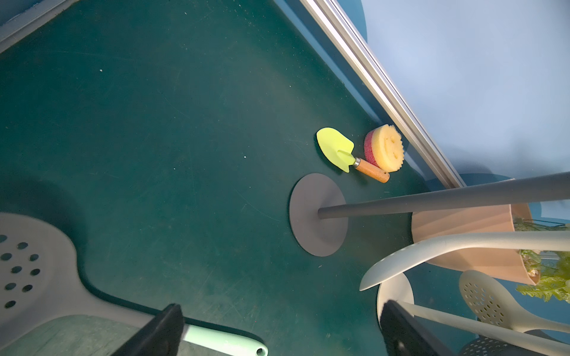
**Quick sanity check: is the handle at x=365, y=167 closer than 50cm to the end effector tips?**
Yep.

